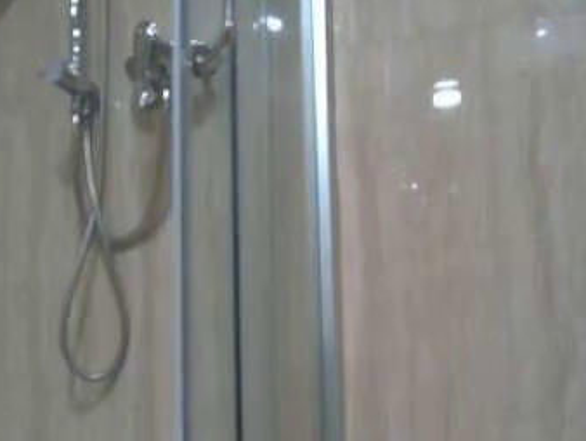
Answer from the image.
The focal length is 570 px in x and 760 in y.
### What's the length of the vector from the point at (488, 82) to the point at (390, 85) (inches)? Leave out the unit.
6.9

### Find the depth of the point at (390, 85). In inches, please. Leave out the unit.
42.1

### Estimate depth: the point at (196, 224). In inches, please. Leave out the unit.
25.5

### What's the camera depth reading for the point at (224, 408) (inches)? Leave out the unit.
25.9

